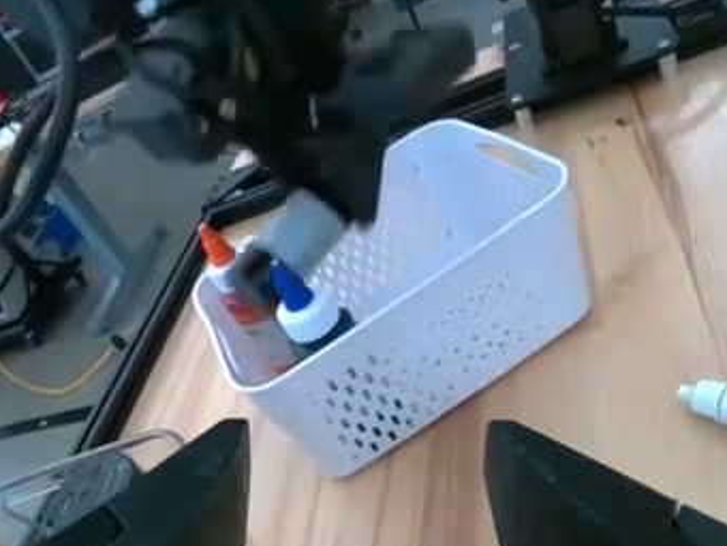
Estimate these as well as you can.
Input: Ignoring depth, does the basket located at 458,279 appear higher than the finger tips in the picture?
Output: yes
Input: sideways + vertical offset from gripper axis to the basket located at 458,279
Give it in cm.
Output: right by 6.0, down by 3.2
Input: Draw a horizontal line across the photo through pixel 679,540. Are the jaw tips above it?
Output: yes
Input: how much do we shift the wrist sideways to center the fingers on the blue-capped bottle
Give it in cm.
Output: left by 0.8
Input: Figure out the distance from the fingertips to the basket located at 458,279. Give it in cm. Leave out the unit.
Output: 23.2
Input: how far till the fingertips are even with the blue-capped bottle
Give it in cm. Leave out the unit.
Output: 25.5
